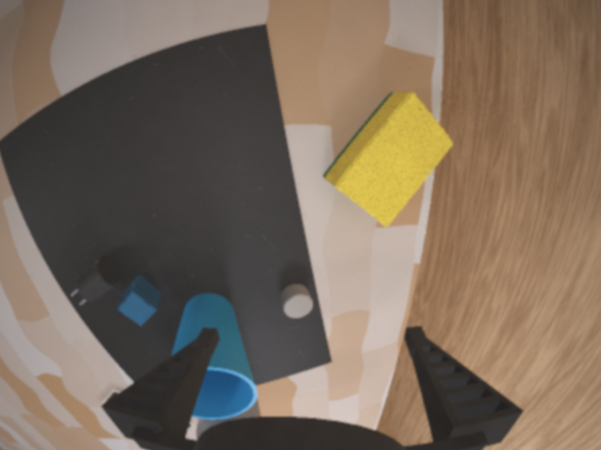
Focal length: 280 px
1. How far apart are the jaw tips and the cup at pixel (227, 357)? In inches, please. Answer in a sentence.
The gap from the gripper tips to the cup at pixel (227, 357) is around 3.5in.
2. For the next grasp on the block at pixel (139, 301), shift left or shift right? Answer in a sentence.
Relative to the end effector, the block at pixel (139, 301) falls on the left.
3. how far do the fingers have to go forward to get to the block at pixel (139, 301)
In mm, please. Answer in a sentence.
The forward distance from the fingertips along the approach axis to the block at pixel (139, 301) is 65mm.
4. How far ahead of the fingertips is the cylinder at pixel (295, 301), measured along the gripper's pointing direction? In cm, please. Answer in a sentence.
The remaining forward travel before the fingers are even with the cylinder at pixel (295, 301) is 12.2cm.
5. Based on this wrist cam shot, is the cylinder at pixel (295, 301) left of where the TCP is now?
yes
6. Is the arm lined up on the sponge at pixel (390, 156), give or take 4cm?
no
